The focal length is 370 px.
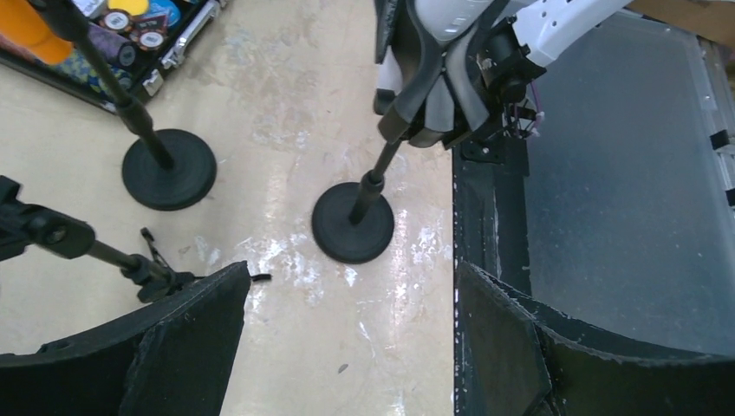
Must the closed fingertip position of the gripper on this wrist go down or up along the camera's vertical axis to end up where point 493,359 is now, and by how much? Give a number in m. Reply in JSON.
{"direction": "down", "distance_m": 0.019}

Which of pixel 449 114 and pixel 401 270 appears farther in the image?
pixel 401 270

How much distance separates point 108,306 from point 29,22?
0.295 metres

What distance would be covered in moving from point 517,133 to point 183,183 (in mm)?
495

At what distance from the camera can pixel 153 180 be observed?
45.3cm

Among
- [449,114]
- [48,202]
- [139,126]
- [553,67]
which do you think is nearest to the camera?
[449,114]

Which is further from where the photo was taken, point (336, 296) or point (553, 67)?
point (553, 67)

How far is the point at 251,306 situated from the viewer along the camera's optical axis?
0.445m

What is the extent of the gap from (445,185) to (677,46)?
24.94 inches

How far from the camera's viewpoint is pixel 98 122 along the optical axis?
0.477 m

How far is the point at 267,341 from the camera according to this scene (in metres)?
0.436

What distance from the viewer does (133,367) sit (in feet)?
0.244

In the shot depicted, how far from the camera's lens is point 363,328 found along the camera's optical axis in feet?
1.518

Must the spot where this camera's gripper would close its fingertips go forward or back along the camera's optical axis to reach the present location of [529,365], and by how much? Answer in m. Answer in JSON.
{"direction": "back", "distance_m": 0.064}

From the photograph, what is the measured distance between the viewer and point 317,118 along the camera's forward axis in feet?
1.787

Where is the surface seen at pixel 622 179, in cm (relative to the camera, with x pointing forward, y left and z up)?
(61.3, -41.5, 5.2)

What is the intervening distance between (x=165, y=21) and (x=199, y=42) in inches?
1.88

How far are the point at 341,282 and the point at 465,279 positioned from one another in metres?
0.351

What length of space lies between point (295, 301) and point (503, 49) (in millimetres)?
405

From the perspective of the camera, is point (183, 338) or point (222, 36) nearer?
point (183, 338)

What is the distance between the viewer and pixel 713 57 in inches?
30.25

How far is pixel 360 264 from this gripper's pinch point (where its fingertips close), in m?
0.343

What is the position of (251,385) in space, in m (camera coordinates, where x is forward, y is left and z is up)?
(0.418, 0.137, -0.196)

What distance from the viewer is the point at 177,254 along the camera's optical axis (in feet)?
1.462

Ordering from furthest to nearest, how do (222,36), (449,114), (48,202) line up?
(222,36)
(48,202)
(449,114)

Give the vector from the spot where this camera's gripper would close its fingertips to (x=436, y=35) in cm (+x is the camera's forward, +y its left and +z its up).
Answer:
(5.1, -4.2, 11.8)

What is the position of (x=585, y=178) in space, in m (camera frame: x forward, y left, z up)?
(0.598, -0.343, 0.052)
